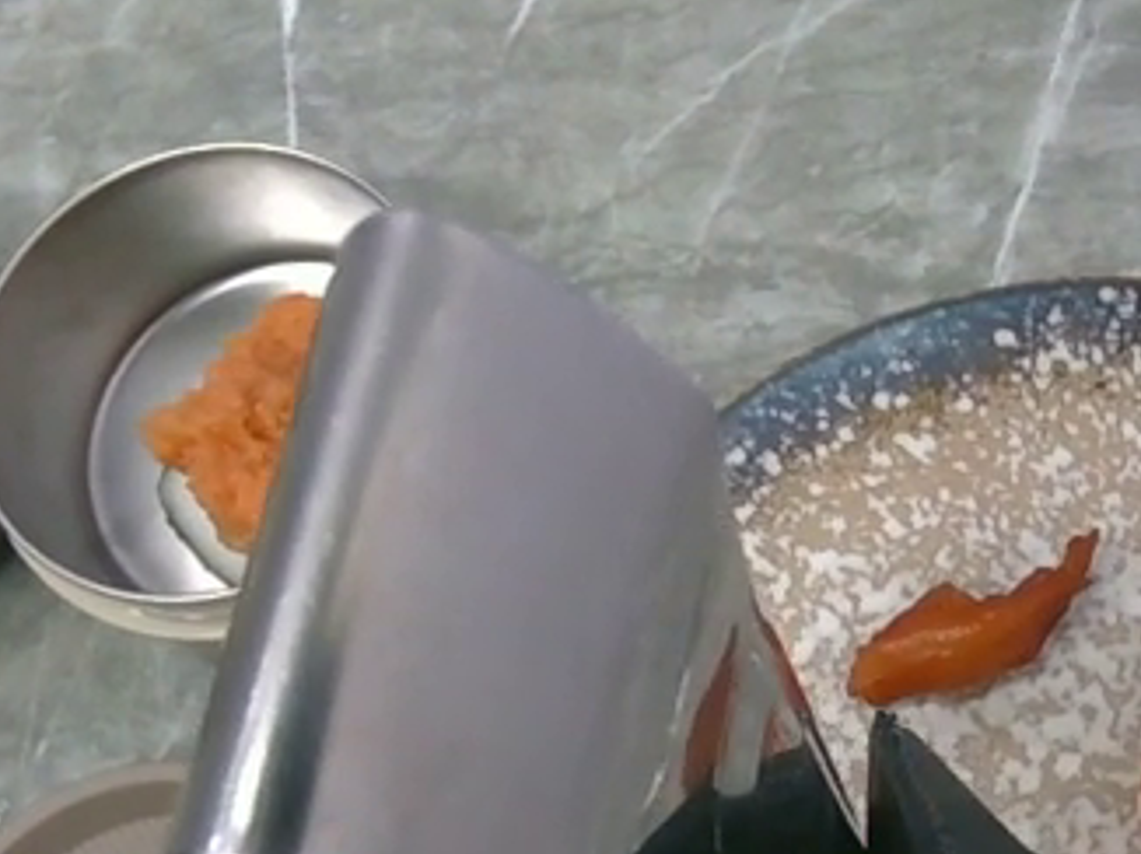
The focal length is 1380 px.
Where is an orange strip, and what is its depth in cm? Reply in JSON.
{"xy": [971, 628], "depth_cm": 30.5}
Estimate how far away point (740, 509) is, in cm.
32.7
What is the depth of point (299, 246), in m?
0.341
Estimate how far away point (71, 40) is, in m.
0.389
